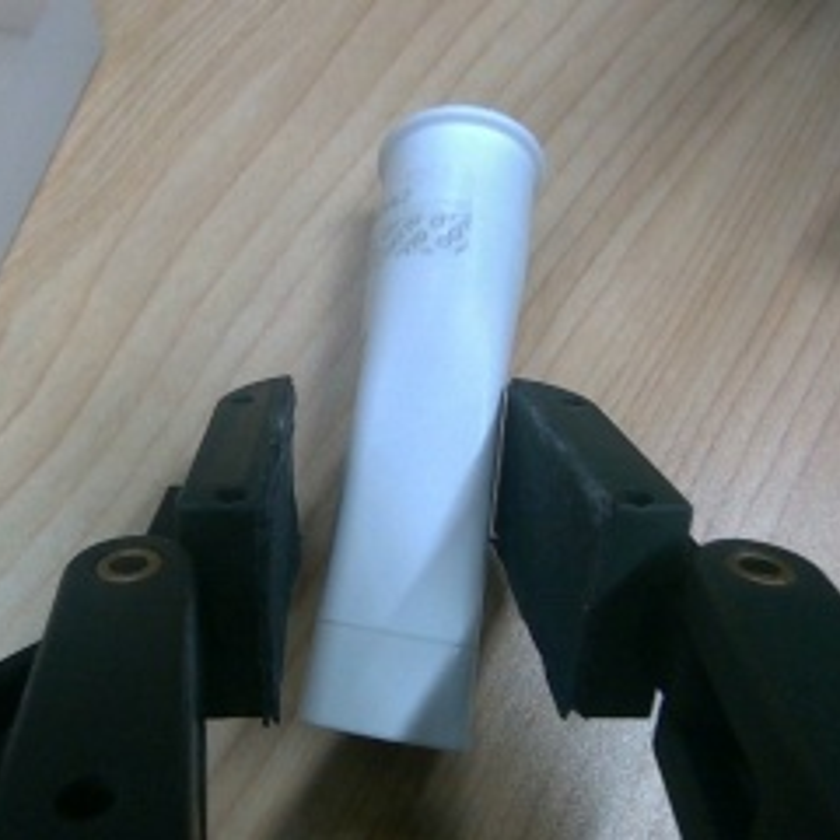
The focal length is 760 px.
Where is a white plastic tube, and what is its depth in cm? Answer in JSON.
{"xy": [393, 663], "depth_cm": 8.2}
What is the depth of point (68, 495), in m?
0.12
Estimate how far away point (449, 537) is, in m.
0.09
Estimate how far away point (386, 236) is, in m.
0.10
